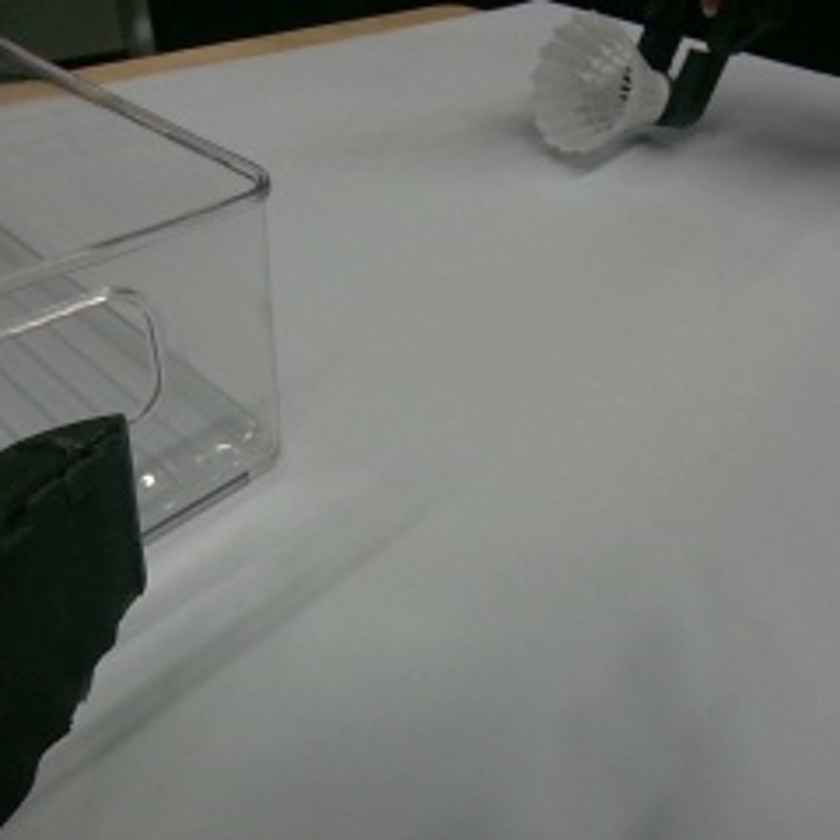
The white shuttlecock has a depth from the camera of 38 cm.
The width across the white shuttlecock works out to 6 cm.
